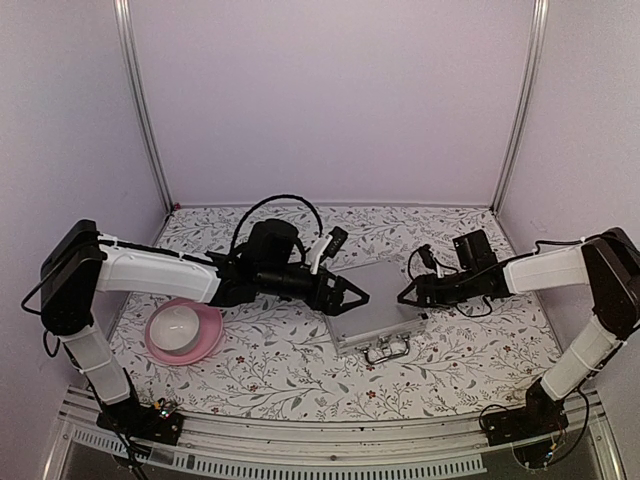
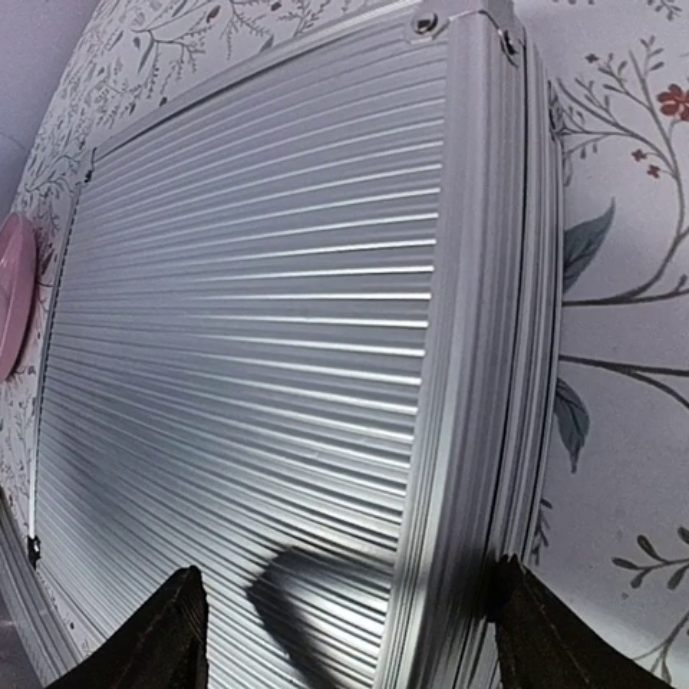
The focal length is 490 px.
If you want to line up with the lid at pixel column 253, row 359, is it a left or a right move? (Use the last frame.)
Left.
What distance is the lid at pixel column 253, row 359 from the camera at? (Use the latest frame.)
Approx. 11.9cm.
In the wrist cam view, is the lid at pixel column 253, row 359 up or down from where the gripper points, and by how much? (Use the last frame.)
3.3cm up.
